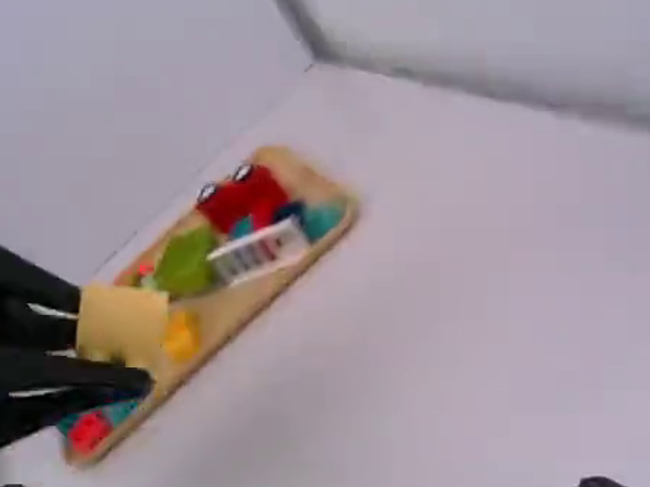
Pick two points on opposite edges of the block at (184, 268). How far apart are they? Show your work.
Real size ≈ 6.9 cm
Edges: (183, 295), (186, 232)
Size in the image = √((186 − 183)² + (295 − 232)²) = 63 px
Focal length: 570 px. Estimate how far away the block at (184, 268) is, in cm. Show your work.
Depth = focal length × real size ÷ size in the image = 570 × 6.9 ÷ 63 = 62.4 cm
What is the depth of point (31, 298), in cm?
22.3
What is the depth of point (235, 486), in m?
0.420
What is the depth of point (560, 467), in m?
0.297
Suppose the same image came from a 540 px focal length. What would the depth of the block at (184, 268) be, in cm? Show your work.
Depth = focal length × real size ÷ size in the image = 540 × 6.9 ÷ 63 = 59.1 cm
